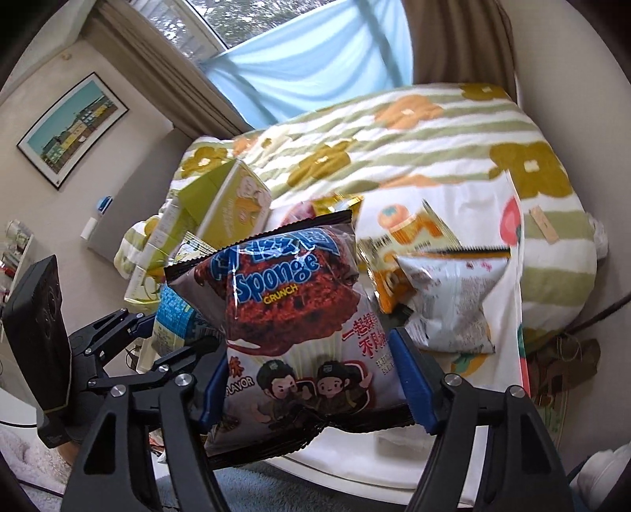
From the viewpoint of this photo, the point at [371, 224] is 33.7 cm away.
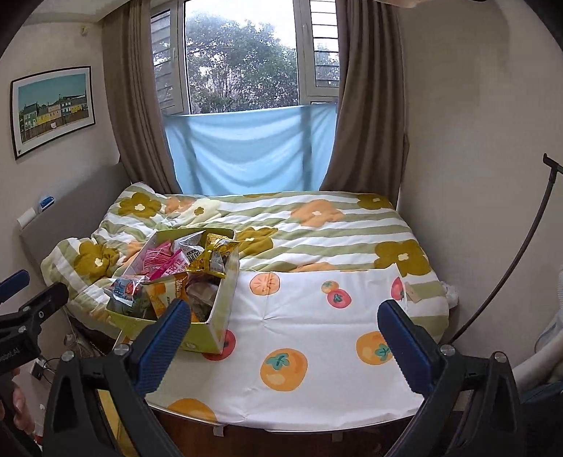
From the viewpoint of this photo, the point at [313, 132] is 145.4 cm away.
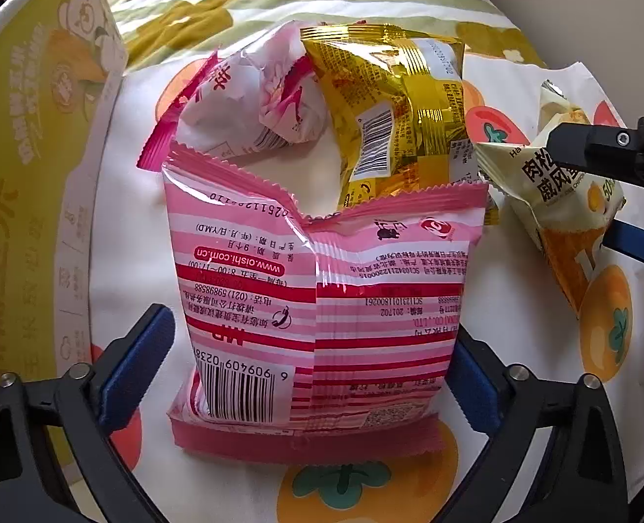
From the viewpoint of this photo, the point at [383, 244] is 8.2 cm away.
